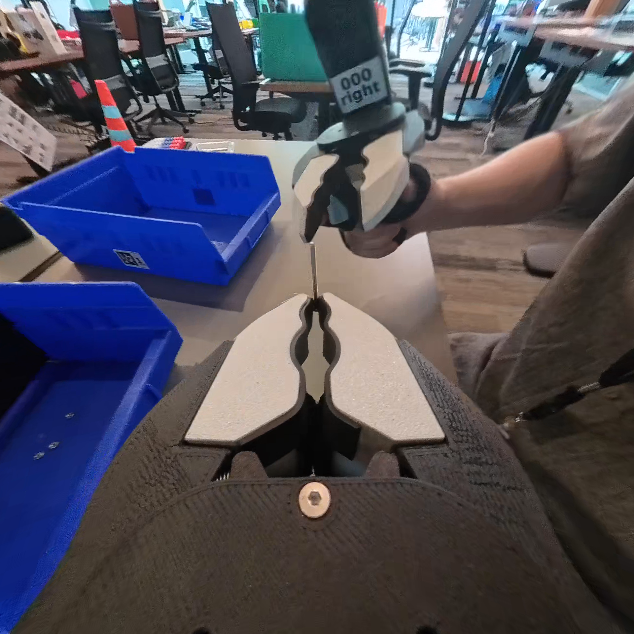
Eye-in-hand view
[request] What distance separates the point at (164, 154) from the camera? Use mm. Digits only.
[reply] 448
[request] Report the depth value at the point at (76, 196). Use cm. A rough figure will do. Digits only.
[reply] 41
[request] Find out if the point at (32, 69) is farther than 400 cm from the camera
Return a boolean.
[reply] False
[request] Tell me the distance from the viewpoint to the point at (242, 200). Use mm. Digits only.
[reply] 471
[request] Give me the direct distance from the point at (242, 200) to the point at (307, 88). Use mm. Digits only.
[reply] 1508
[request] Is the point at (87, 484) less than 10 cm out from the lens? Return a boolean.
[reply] False
